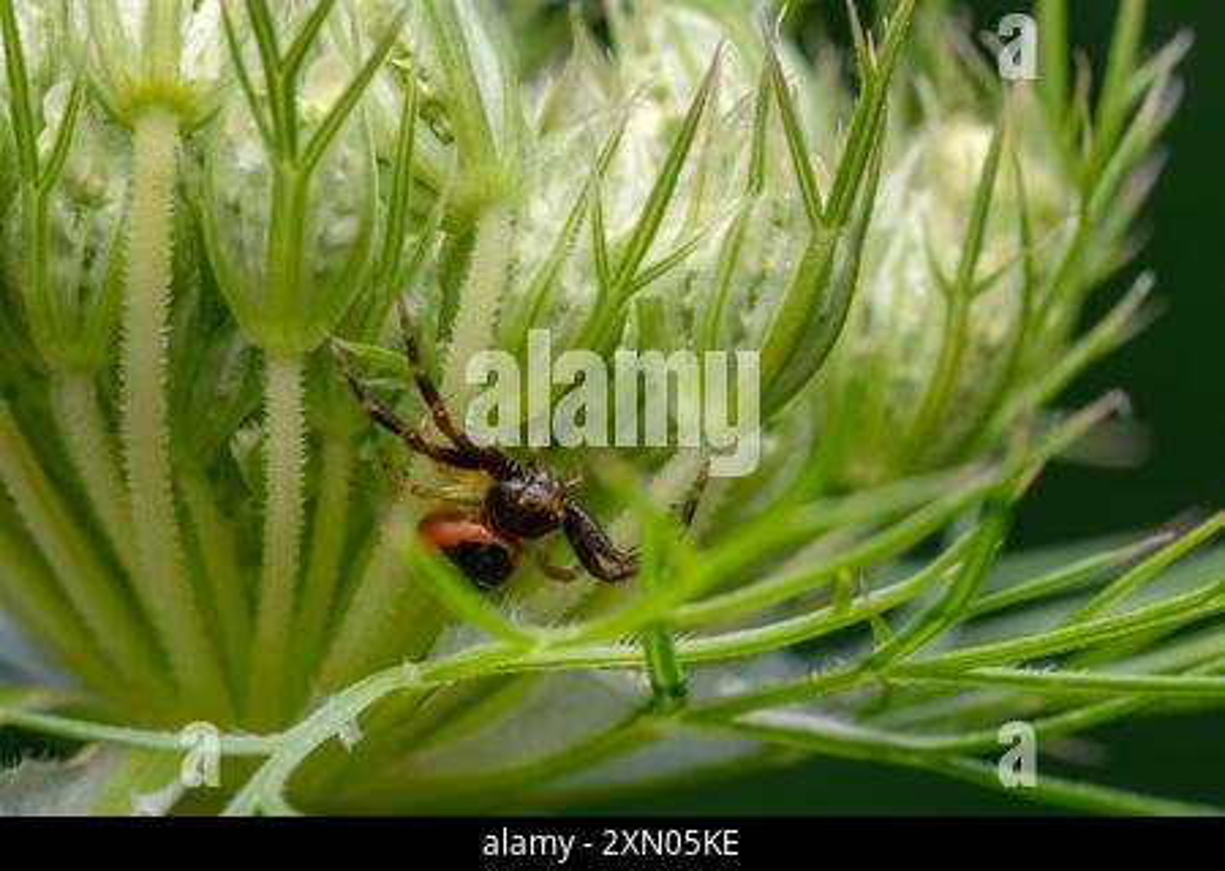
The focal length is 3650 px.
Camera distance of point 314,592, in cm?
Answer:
The camera is 13.3 centimetres from point 314,592.
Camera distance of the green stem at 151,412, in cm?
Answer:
The camera is 12.9 centimetres from the green stem at 151,412.
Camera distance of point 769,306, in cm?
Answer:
The camera is 13.1 centimetres from point 769,306.
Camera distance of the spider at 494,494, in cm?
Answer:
The camera is 12.9 centimetres from the spider at 494,494.
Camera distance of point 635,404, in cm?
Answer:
The camera is 13.2 centimetres from point 635,404.
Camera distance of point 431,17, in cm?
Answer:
The camera is 12.7 centimetres from point 431,17.
